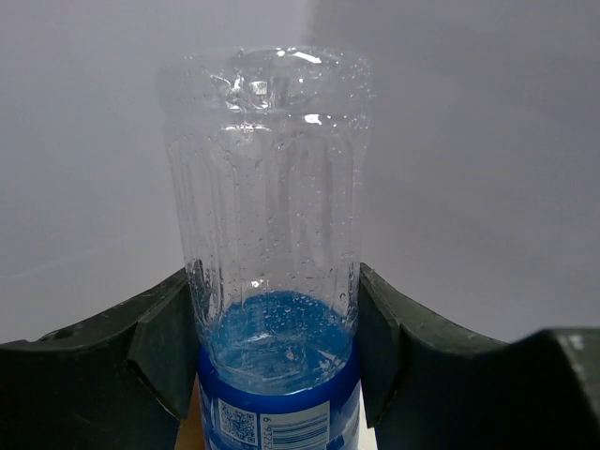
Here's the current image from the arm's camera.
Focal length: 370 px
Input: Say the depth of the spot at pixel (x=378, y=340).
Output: roughly 10.0 cm
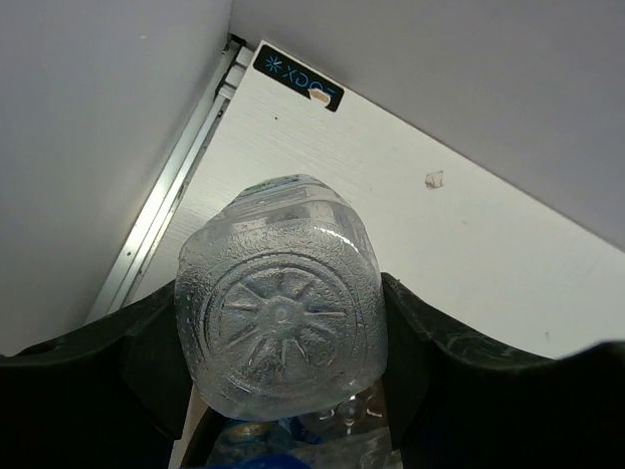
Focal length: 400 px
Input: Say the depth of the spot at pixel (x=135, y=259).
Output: roughly 40.7 cm
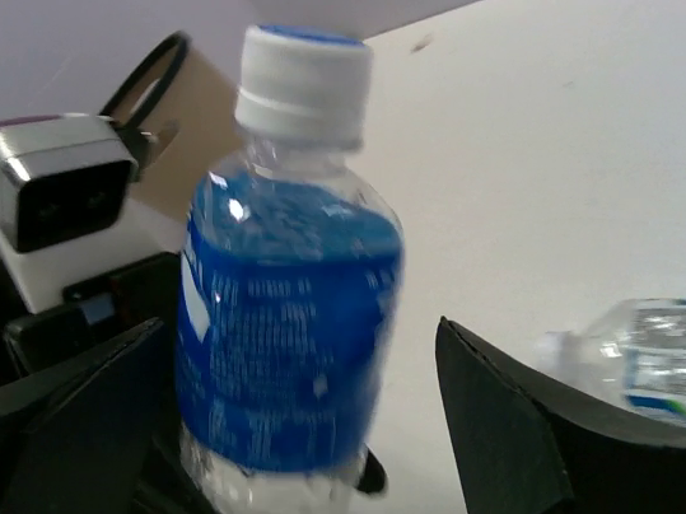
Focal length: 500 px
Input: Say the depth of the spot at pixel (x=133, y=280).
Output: roughly 19.5 cm
